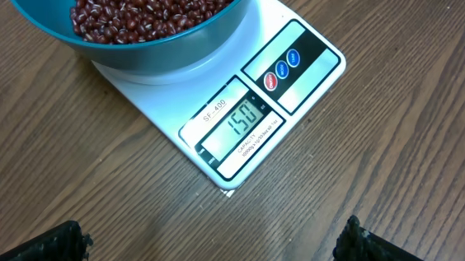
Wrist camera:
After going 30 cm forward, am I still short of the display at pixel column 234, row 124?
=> No
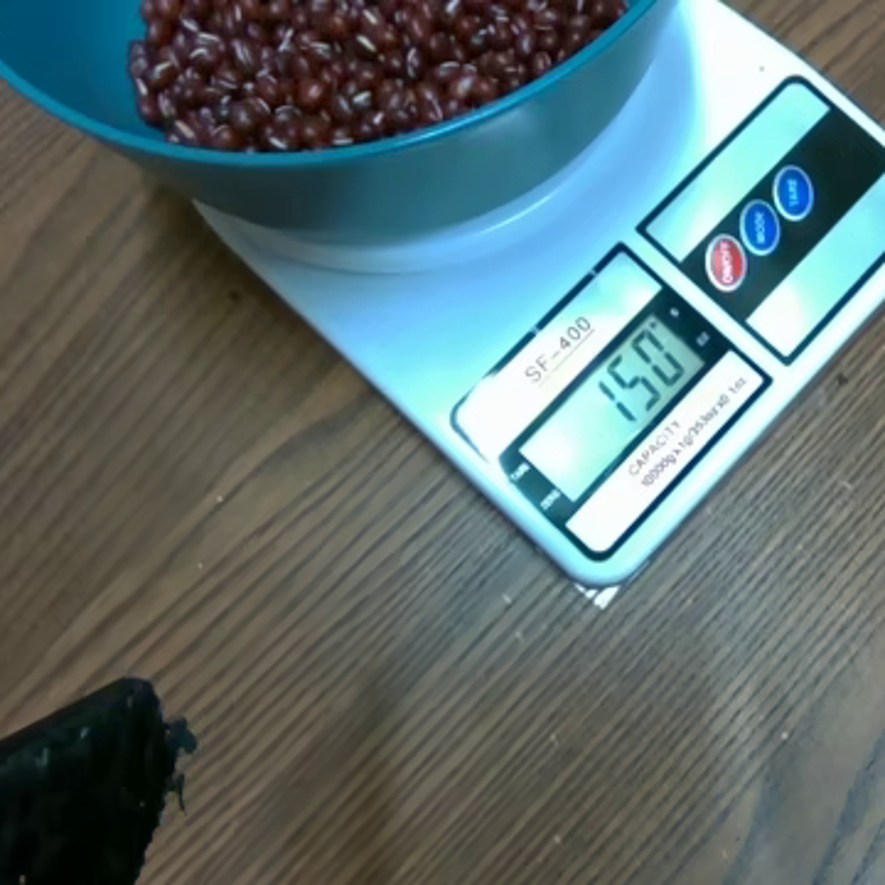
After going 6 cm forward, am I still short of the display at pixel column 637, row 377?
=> Yes
